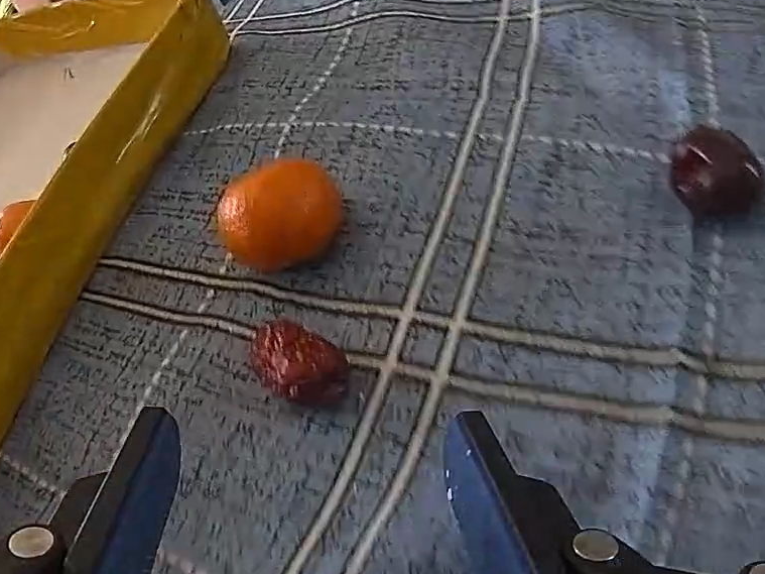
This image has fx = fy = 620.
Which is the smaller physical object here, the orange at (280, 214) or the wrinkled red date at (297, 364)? wrinkled red date
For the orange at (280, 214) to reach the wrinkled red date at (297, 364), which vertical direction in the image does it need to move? down
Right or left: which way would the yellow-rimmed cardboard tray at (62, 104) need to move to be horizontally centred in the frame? right
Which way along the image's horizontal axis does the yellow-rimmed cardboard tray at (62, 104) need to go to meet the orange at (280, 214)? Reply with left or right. right
